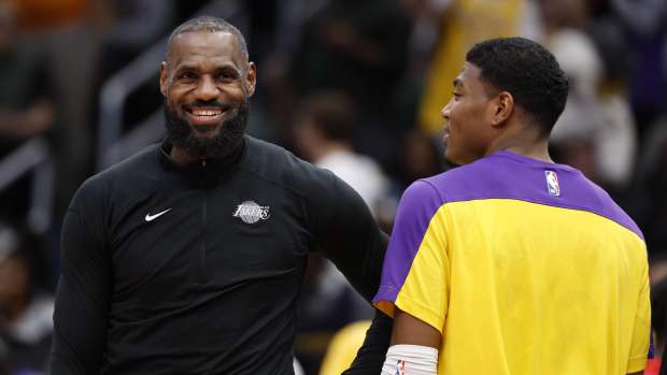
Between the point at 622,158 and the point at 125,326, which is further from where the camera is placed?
the point at 622,158

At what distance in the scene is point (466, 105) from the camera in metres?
9.20

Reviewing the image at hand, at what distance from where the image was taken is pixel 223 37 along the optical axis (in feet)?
30.1

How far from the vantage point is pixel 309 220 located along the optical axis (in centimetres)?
930

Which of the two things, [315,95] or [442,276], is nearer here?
[442,276]

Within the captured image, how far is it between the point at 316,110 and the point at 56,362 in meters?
9.59

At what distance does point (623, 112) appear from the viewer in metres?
18.7

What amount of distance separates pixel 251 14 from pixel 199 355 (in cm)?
1646

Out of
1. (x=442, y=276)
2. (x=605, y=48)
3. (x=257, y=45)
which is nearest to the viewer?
(x=442, y=276)

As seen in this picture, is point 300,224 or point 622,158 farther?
point 622,158

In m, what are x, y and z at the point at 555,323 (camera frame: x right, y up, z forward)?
(0.69, -0.43, 8.79)

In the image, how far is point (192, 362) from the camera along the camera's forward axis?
885 centimetres

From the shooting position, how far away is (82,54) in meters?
22.5

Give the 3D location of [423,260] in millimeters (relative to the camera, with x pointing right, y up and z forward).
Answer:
(280, -228, 8758)

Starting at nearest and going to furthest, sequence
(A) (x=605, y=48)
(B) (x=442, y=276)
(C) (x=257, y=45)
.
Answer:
(B) (x=442, y=276) → (A) (x=605, y=48) → (C) (x=257, y=45)

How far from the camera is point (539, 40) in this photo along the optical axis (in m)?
18.3

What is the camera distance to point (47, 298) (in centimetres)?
1922

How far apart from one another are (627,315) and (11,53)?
43.2 ft

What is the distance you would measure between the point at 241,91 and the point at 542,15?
31.2 ft

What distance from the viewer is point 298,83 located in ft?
72.4

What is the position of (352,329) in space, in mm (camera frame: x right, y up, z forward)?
(87, -653, 12930)

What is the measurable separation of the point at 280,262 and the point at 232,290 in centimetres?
22

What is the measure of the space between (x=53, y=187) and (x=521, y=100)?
44.2 ft
